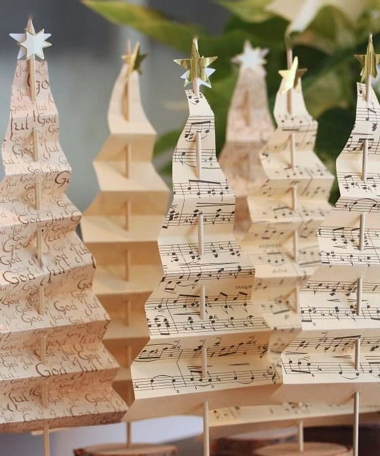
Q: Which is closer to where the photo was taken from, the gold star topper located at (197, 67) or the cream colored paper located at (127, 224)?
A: gold star topper
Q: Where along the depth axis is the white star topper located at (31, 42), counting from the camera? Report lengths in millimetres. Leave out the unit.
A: 476
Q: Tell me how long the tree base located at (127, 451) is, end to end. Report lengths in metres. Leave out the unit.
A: 0.047
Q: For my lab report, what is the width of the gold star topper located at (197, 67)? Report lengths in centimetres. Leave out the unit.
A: 1.8
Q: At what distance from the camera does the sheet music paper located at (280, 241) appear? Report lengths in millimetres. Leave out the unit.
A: 533
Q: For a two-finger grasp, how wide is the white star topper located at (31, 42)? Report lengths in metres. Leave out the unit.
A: 0.018
